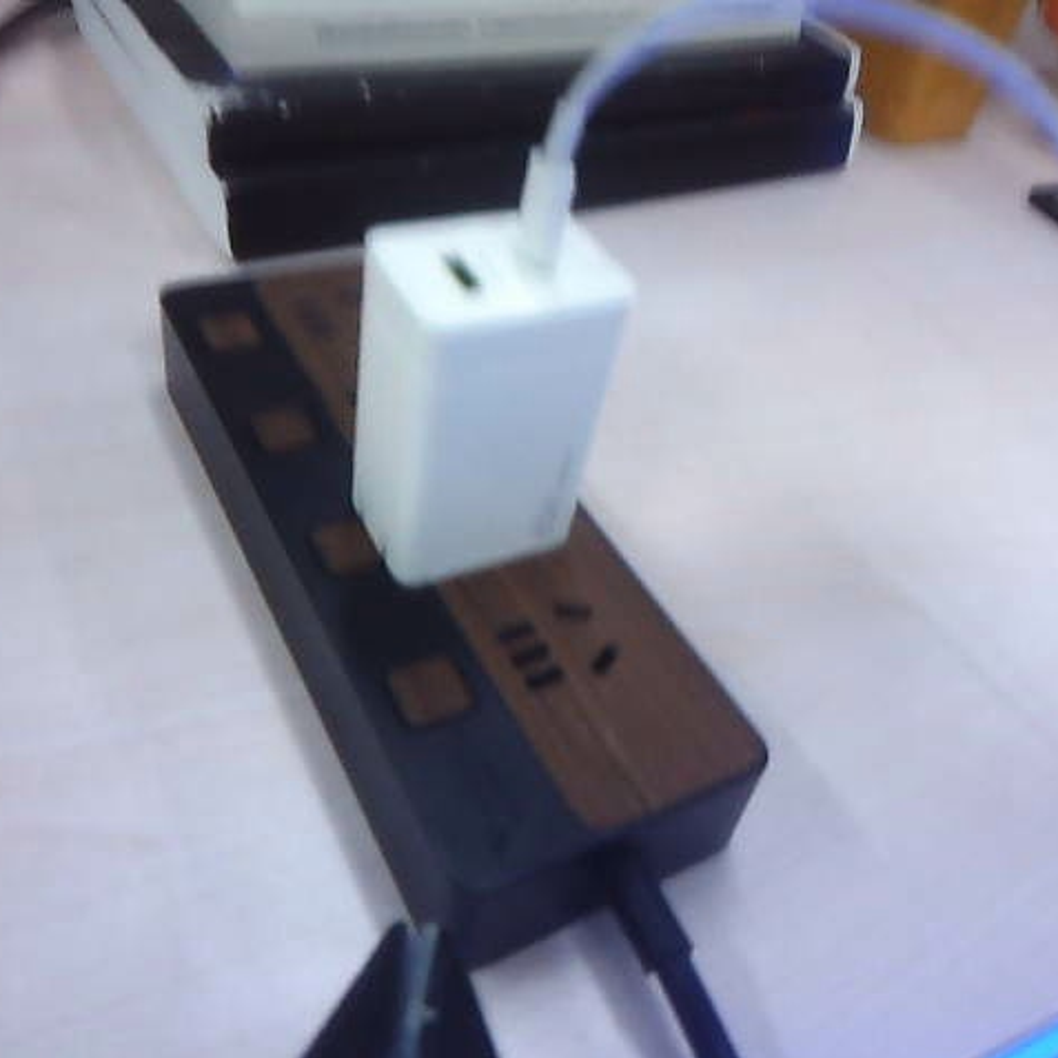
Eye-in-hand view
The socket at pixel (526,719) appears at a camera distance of 0.19 m.
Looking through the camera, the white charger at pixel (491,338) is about 0.18 m away.
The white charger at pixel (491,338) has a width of 0.05 m.
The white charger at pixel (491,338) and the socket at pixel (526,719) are 0.07 m apart.
